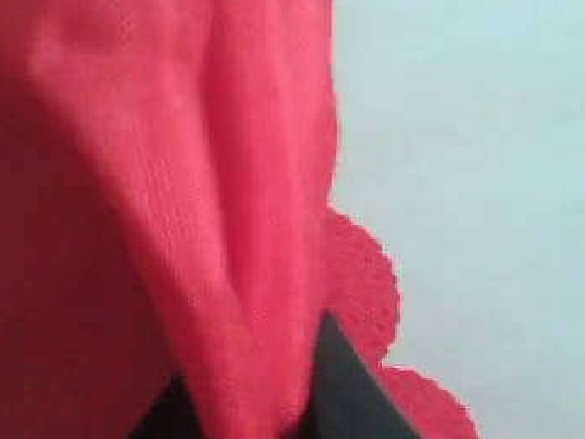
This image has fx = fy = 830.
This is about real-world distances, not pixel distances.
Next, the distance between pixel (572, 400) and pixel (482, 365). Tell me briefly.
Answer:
Best guess: 1.9 centimeters.
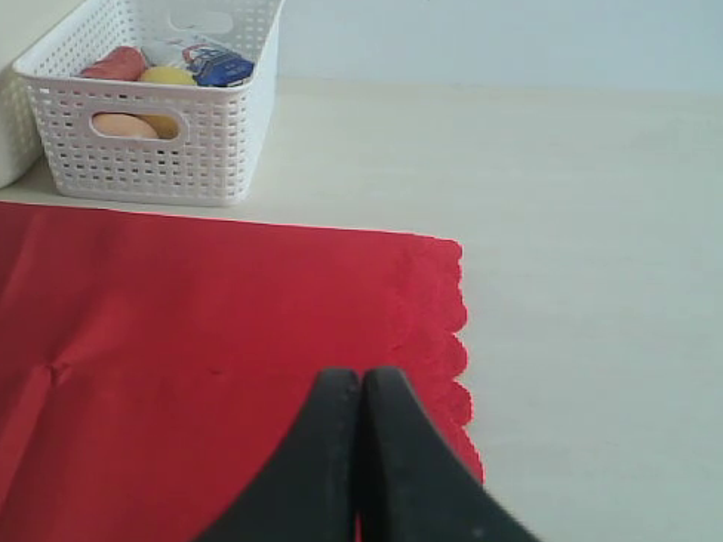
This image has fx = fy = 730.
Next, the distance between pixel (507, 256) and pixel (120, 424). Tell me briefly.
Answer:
Best guess: 24.8 centimeters.
